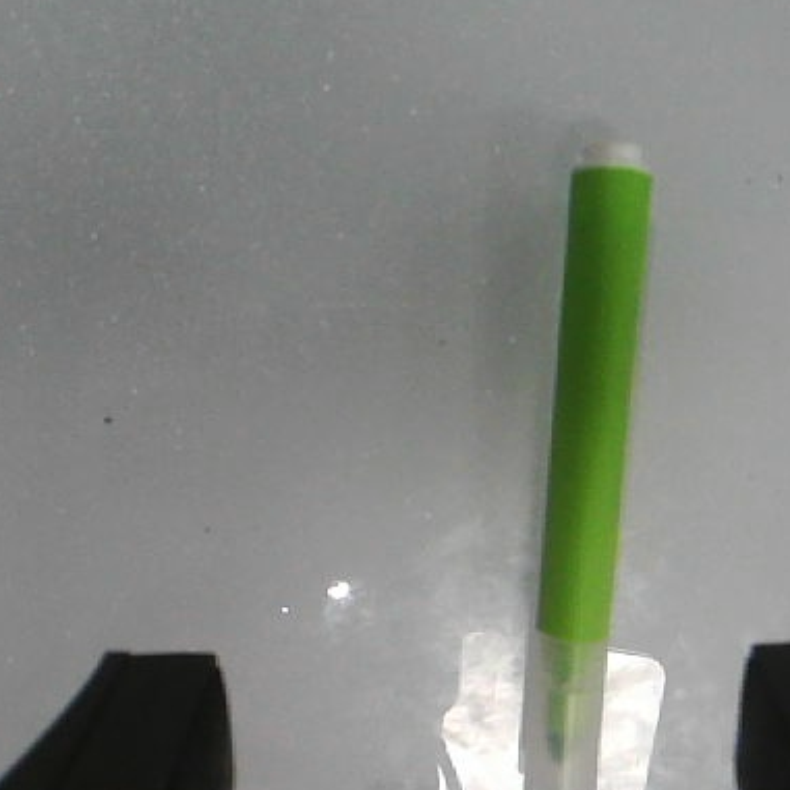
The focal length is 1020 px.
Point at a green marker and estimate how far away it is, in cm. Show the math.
Location: (608, 183)
Edges: (549, 473), (623, 480)
Size in the image = √((623 − 549)² + (480 − 473)²) = 74 px
Physical size ≈ 1.5 cm
Depth = focal length × physical size ÷ size in the image = 1020 × 1.5 ÷ 74 = 20.7 cm
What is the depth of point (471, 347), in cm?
20.9
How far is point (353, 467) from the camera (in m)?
0.210
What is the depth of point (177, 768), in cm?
9.1
